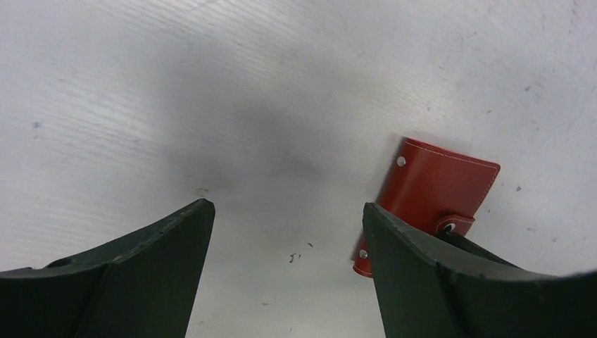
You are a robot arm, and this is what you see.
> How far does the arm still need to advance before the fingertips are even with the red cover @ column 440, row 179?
4.7 cm ahead.
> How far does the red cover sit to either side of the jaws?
Maybe 10.3 cm right.
